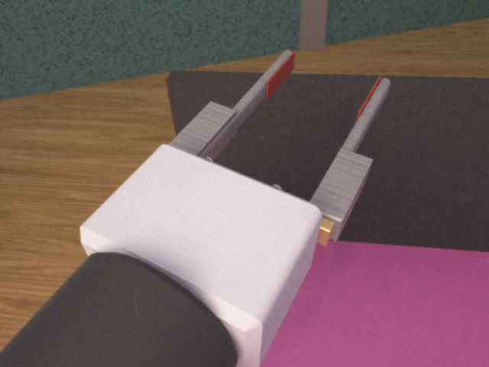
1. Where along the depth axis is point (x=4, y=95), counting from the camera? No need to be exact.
2.08 m
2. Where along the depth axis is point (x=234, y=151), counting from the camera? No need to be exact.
0.44 m
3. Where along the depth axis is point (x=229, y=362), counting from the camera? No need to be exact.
0.14 m
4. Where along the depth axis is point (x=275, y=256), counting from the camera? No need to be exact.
0.15 m
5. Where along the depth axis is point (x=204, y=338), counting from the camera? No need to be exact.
0.13 m
